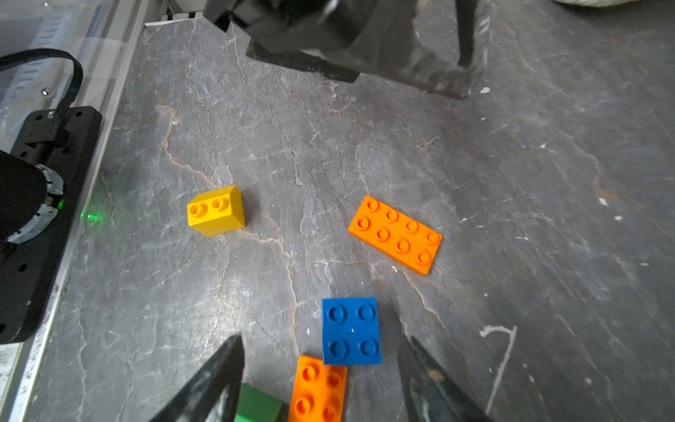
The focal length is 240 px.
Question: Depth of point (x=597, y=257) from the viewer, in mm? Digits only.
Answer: 173

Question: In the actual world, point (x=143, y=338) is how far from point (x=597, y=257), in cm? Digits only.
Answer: 33.4

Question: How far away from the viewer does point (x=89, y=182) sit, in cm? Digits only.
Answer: 21.6

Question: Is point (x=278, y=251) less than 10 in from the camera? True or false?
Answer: True.

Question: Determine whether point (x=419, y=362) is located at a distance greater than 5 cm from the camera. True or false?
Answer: True.

